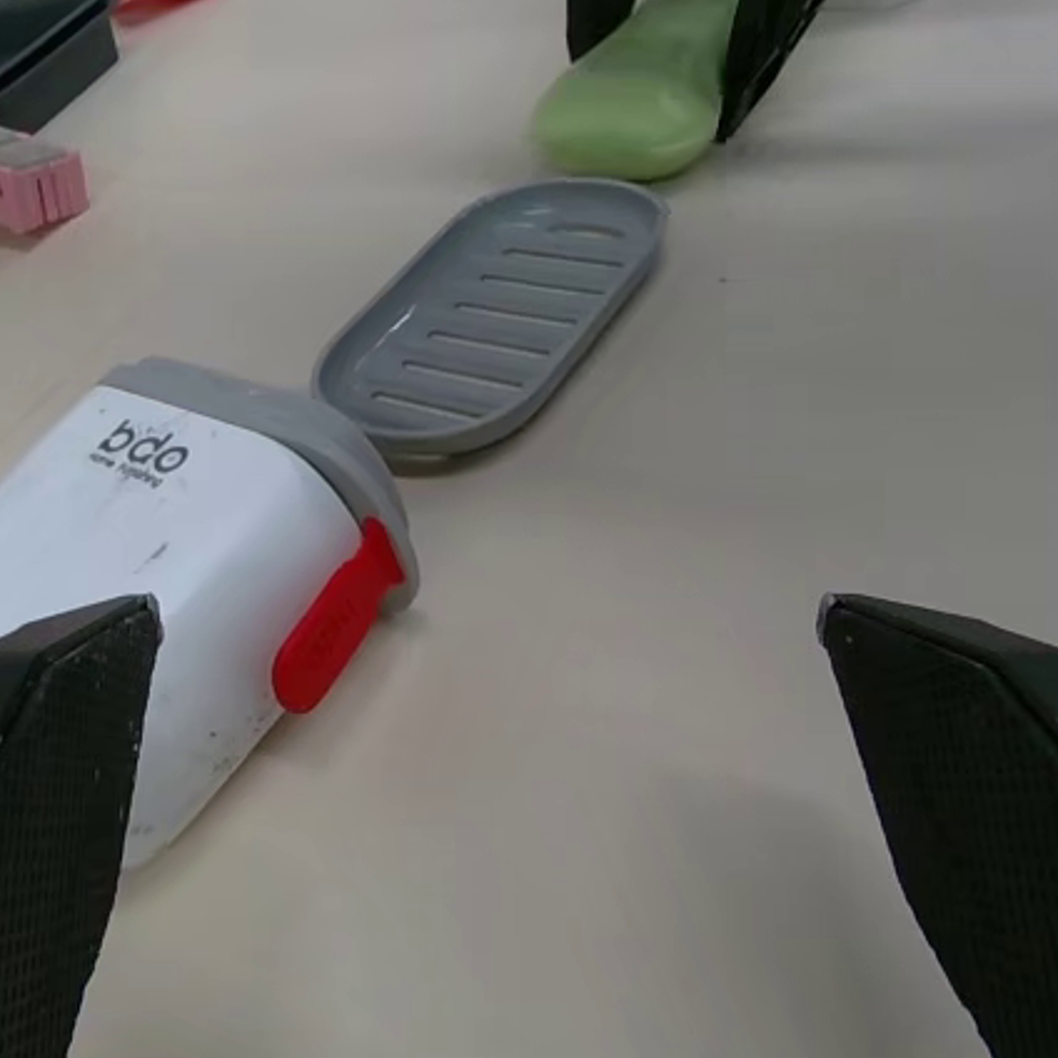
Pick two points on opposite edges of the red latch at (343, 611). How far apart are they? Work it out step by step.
Actual size ≈ 3.1 cm
Endpoints: (281, 705), (389, 543)
Size in the image = √((389 − 281)² + (705 − 543)²) = 195 px
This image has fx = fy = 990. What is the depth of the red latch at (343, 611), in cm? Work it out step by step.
Depth = focal length × actual size ÷ size in the image = 990 × 3.1 ÷ 195 = 15.7 cm
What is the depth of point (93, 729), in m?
0.083
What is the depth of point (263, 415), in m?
0.160
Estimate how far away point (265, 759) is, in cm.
16.2
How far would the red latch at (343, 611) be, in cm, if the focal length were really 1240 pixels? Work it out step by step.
Depth = focal length × actual size ÷ size in the image = 1240 × 3.1 ÷ 195 = 19.7 cm
